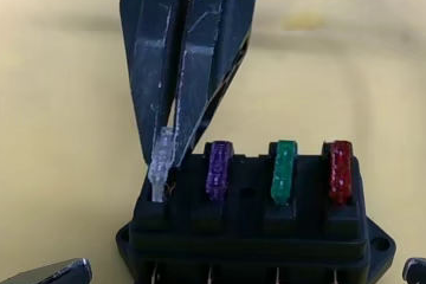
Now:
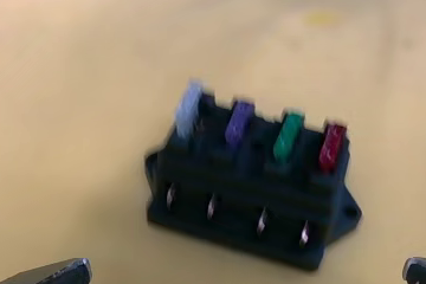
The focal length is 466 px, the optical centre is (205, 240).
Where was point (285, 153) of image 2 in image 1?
[286, 193]
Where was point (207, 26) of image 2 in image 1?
hidden
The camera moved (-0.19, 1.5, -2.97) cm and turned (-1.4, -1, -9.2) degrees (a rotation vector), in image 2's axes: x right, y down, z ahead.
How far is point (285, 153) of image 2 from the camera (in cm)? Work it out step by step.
Match in image 1: (286, 193)
Lens distortion: small
Corrected for the turn = (286, 193) rotated by (1.4, 1, 9.2) degrees = (302, 196)
Disparity in y = 196 - 153 = 43 px
Pixels from centre = 196 - 240 = -44 px
Depth = (focal length · move down - pixels from centre · move ahead) / disparity = (466 · 1.5 - (-44) · (-2.97)) / 43 = (699 - 130.68) / 43 = 568.32 / 43 = 13.2 cm
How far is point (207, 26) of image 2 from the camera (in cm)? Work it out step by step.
Match in image 1: hidden, so can't triangulate
Estimated depth ≈ 23.1 cm
